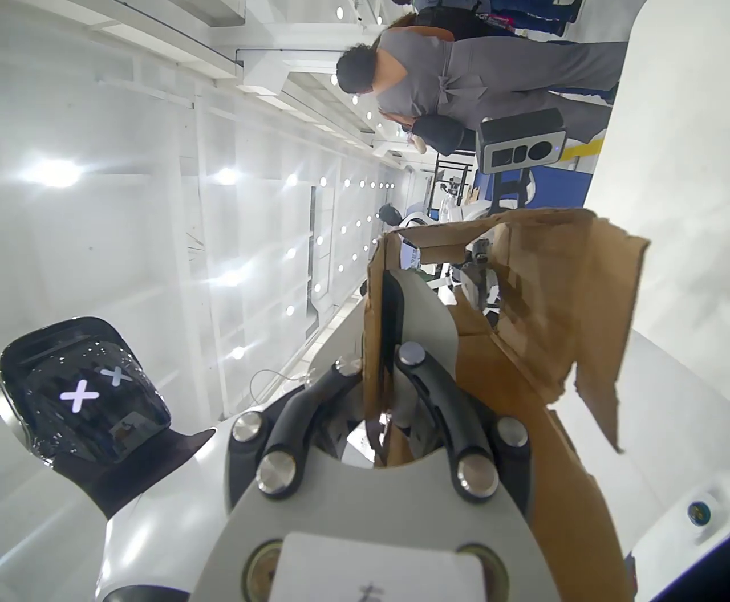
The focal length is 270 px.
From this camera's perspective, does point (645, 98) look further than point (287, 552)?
Yes

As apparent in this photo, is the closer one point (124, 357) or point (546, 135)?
point (546, 135)

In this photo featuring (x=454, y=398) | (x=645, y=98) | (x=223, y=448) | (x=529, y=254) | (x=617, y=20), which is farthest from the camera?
(x=617, y=20)

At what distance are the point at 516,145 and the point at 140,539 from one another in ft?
1.700

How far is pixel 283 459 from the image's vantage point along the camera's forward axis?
0.187ft

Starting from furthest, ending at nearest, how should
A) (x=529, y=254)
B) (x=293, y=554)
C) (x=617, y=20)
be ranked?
(x=617, y=20) > (x=529, y=254) > (x=293, y=554)

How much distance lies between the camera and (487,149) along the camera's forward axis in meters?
0.223

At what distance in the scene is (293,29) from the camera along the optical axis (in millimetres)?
3336

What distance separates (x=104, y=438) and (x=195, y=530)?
183mm

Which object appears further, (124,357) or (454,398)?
(124,357)

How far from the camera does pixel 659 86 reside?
17.36 inches

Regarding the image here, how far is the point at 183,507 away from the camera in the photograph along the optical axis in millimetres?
253

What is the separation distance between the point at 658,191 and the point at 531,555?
586mm

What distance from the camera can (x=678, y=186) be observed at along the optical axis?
382 millimetres

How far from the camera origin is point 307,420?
0.222ft

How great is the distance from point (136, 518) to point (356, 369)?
391mm

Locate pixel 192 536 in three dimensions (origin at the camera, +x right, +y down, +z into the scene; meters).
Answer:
(-0.183, 0.243, 0.230)

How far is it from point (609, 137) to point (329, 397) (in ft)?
2.557

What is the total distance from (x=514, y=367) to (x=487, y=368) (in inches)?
0.55

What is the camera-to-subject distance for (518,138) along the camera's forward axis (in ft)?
0.700

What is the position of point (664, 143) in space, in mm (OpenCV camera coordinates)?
(451, -222, 419)

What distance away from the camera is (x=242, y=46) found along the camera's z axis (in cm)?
350.2

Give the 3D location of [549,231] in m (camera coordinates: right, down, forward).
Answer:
(0.076, -0.023, 0.125)
